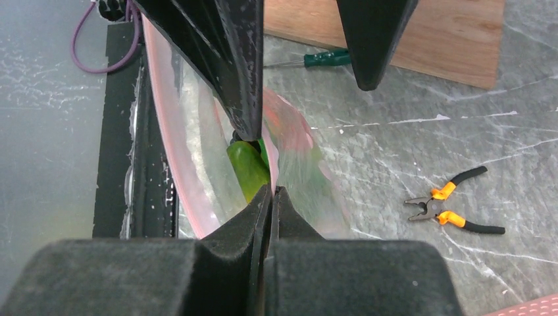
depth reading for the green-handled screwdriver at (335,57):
0.465 m
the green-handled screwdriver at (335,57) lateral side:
right
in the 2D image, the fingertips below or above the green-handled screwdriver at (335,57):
below
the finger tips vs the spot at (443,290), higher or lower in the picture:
higher
